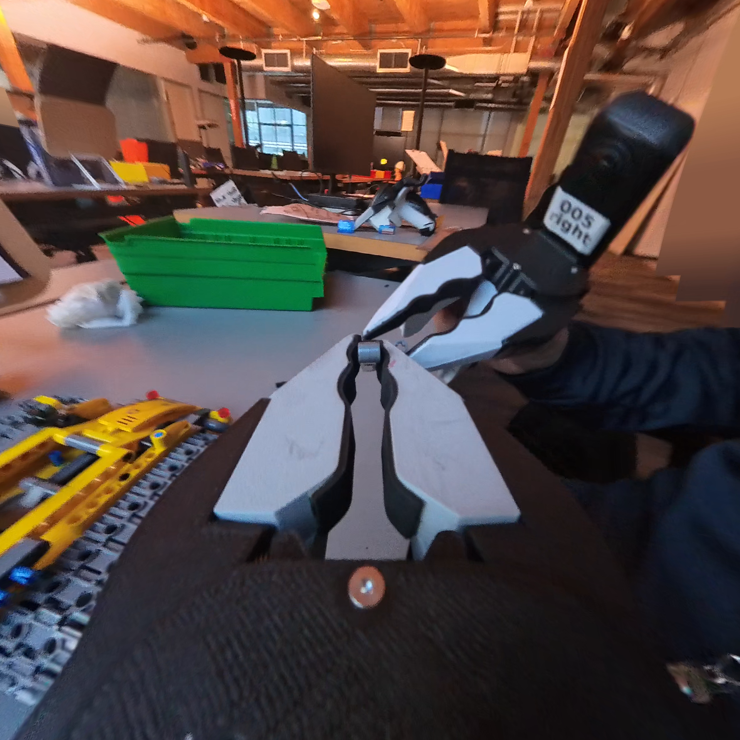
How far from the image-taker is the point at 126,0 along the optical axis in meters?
4.410

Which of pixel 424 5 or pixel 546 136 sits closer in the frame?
pixel 546 136

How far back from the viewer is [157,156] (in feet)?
12.056

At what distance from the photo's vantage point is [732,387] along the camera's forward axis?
0.919 ft

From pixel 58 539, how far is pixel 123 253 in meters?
0.426

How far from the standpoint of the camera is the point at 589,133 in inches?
6.40

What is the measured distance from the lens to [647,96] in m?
0.146

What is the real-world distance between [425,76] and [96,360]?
445.5cm

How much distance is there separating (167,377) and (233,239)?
38.9 centimetres

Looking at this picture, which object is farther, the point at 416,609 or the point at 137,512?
the point at 137,512

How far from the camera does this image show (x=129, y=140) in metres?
4.036

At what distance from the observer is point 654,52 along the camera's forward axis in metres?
4.382

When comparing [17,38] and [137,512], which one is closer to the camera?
[137,512]

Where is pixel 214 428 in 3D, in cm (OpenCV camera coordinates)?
(-11.0, 4.1, 21.9)

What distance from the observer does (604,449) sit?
708 mm

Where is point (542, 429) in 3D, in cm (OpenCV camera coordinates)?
(42.3, 14.6, 76.0)

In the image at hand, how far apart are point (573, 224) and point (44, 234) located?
8.529ft
